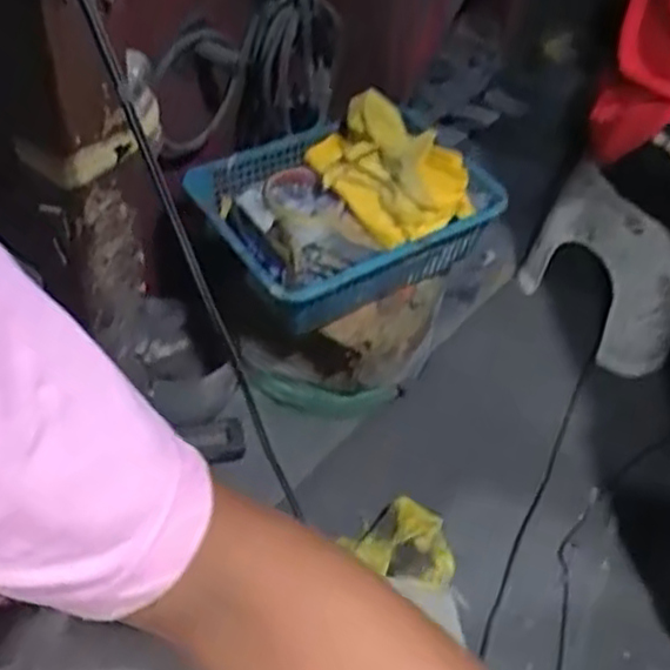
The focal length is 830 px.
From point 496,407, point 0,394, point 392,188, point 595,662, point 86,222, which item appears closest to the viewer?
point 0,394

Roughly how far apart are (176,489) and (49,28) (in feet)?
0.807

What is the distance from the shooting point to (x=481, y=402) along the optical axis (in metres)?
1.046

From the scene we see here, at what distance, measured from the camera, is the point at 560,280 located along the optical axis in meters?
1.148

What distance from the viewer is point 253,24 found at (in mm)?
945

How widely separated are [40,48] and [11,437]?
256mm

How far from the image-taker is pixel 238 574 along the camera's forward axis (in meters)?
0.334

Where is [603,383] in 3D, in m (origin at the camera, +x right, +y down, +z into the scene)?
(0.364, 0.066, 1.126)

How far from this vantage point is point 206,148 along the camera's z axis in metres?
1.018

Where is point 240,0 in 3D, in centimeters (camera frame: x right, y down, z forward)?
(-10.4, -36.9, 91.6)

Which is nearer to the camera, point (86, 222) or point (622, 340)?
point (86, 222)

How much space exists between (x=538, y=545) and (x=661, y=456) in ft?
0.645

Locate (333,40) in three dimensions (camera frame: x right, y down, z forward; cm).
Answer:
(-0.2, -34.8, 98.1)

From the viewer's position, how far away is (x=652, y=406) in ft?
3.538

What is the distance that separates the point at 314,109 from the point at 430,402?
1.300 ft

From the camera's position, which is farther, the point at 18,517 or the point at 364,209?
the point at 364,209

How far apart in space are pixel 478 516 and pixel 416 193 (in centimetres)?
37.5

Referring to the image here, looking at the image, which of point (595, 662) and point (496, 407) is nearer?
point (595, 662)

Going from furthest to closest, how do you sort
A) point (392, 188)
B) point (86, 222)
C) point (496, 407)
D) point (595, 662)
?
point (496, 407) → point (392, 188) → point (595, 662) → point (86, 222)

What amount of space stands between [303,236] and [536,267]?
1.312 ft

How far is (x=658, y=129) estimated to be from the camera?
2.874ft

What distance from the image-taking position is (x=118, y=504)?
292mm

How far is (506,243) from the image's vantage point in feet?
4.358
